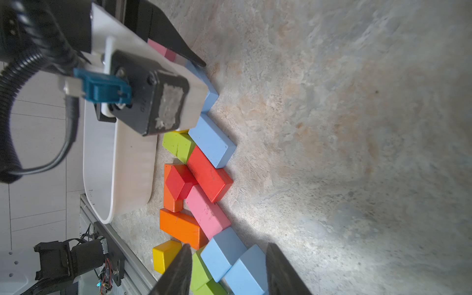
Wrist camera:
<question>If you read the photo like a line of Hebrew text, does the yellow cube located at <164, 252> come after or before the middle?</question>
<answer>after</answer>
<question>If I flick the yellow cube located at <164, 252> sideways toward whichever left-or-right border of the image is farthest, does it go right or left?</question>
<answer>right</answer>
